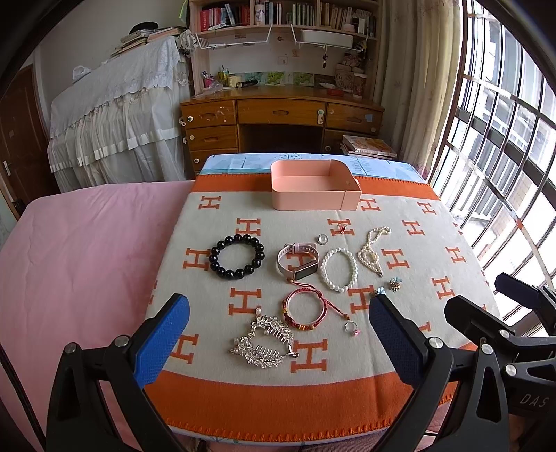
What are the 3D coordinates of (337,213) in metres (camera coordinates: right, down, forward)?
(0.124, -0.045, 0.421)

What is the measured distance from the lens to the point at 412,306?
0.277m

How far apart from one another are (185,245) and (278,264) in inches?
6.90

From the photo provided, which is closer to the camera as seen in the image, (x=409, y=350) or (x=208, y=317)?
(x=409, y=350)

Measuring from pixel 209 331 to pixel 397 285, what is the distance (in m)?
0.290

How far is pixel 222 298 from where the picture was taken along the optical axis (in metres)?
0.296

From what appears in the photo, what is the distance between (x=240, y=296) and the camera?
0.299m

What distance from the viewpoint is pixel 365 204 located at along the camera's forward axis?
44.0cm

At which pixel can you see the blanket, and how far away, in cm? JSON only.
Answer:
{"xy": [278, 400], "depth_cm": 20.0}

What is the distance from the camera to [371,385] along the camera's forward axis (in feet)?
0.670

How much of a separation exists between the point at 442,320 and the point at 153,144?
4.910ft

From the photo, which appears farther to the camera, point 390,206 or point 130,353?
point 390,206

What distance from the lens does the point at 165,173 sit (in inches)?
47.90

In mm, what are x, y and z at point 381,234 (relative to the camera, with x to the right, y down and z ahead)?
(204, -2, 381)

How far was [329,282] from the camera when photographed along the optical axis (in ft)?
1.015

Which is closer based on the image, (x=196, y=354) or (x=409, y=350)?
(x=409, y=350)

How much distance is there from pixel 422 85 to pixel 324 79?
0.926 metres

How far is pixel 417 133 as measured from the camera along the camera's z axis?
0.697m
